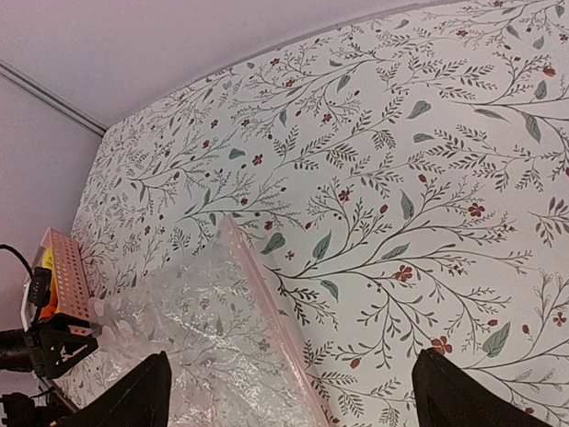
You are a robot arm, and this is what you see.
Prompt: Which one is less deep in the scene, the spot at pixel (120, 115) or the spot at pixel (48, 415)?
A. the spot at pixel (48, 415)
B. the spot at pixel (120, 115)
Response: A. the spot at pixel (48, 415)

Prompt: Give an estimate of the distance between the spot at pixel (505, 232) and the spot at pixel (120, 115).
A. 371.8 cm
B. 755.8 cm
C. 90.0 cm
D. 182.9 cm
Response: C. 90.0 cm

Prompt: Quick sanity check: the spot at pixel (252, 159) more than 22 cm out from the camera?
A. No
B. Yes
Response: B. Yes

Prompt: closer one? the spot at pixel (494, 268) / the spot at pixel (116, 154)
A. the spot at pixel (494, 268)
B. the spot at pixel (116, 154)
Response: A. the spot at pixel (494, 268)

Prompt: Depth estimate for the spot at pixel (312, 340), please.
A. 17.8 cm
B. 29.2 cm
Response: B. 29.2 cm

Prompt: How far off is the spot at pixel (505, 232) from whoever took this picture?
A. 23.1 cm
B. 10.7 cm
C. 2.3 cm
D. 5.0 cm
Response: A. 23.1 cm

